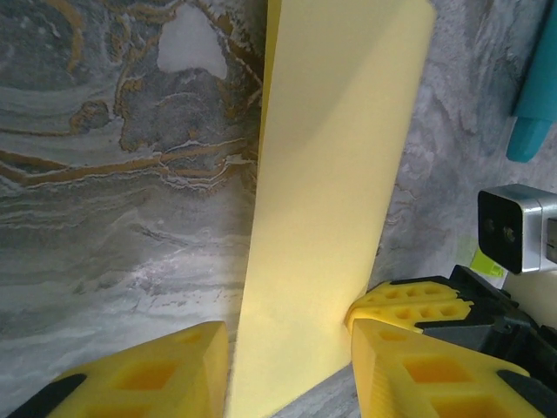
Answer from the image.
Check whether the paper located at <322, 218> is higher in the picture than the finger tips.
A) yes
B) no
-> A) yes
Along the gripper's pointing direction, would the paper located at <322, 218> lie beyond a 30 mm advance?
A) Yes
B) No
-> A) Yes
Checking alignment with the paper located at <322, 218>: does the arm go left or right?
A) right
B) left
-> A) right
